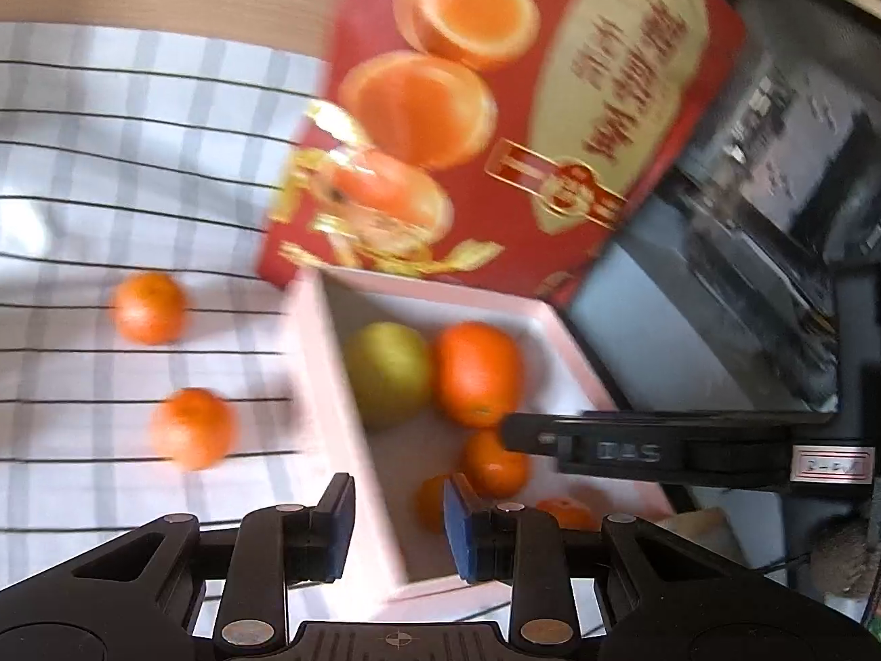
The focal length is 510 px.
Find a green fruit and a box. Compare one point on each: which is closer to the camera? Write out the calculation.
Green fruit: pixel (389, 363), depth ≈ 28.2 cm
Box: pixel (400, 571), depth ≈ 18.1 cm
Compare the depths: 18.1 < 28.2
Answer: box
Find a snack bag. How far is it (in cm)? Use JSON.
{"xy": [521, 75], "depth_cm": 26.0}
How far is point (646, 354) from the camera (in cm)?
37.8
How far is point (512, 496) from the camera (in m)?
0.298
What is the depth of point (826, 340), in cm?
27.1
